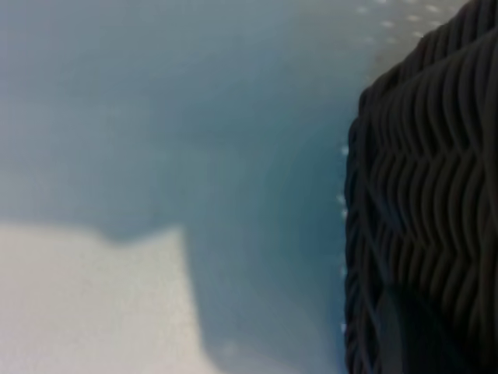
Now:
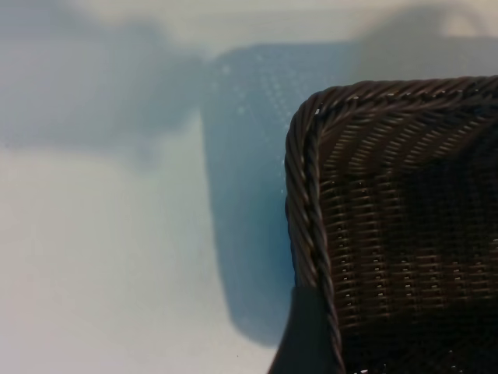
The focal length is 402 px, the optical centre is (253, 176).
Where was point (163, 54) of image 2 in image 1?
out of view
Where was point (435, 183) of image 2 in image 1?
out of view
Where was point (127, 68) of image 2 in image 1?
out of view
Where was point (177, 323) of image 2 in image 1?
[148, 348]
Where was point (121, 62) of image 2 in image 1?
out of view
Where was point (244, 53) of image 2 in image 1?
out of view
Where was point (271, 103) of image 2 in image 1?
out of view
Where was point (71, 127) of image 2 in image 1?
out of view
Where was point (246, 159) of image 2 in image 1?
[300, 29]
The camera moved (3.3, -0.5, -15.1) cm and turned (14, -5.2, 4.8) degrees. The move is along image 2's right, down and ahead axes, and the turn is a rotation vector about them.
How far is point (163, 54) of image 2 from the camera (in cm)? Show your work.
In image 1: out of view, so can't triangulate
Depth by eye ≈ 29.7 cm
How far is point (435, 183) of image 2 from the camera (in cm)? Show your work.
In image 1: out of view, so can't triangulate
Depth by eye ≈ 33.8 cm
